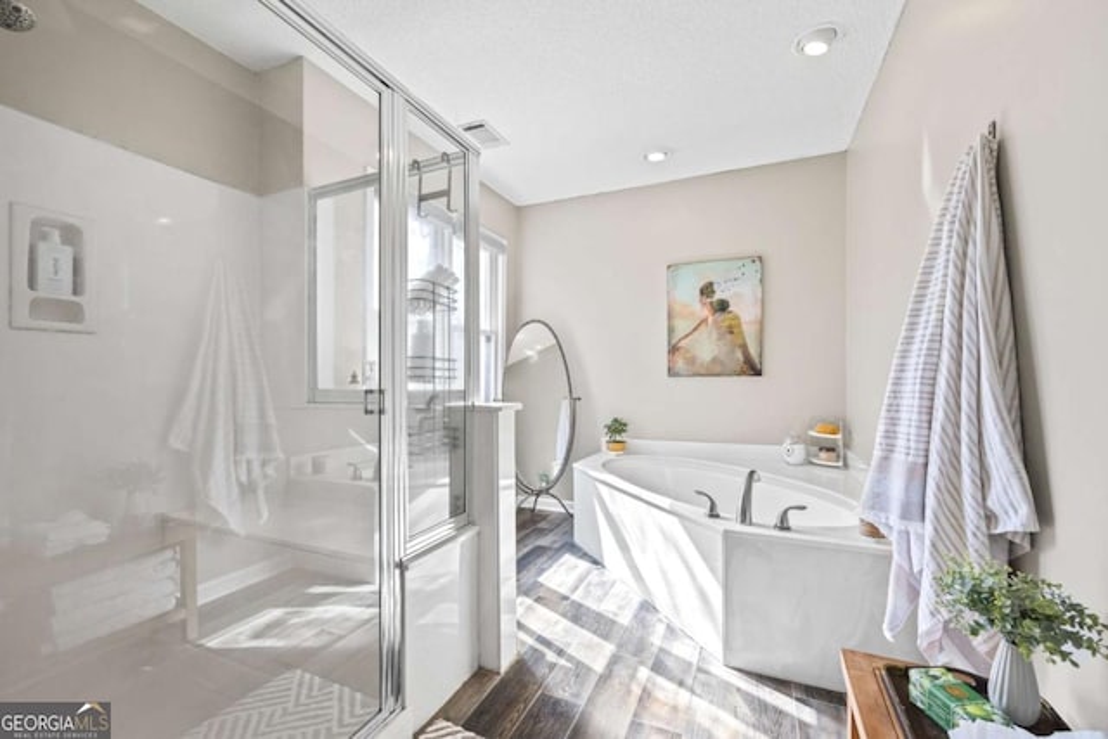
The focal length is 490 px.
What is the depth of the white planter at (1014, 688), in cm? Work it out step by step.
Opposite edges: (1013, 644), (1013, 724)
Real size ≈ 14.7 cm
Apparent size = 724 − 644 = 80 px
Distance = focal length × real size / apparent size = 490 × 14.7 / 80 = 90.0 cm
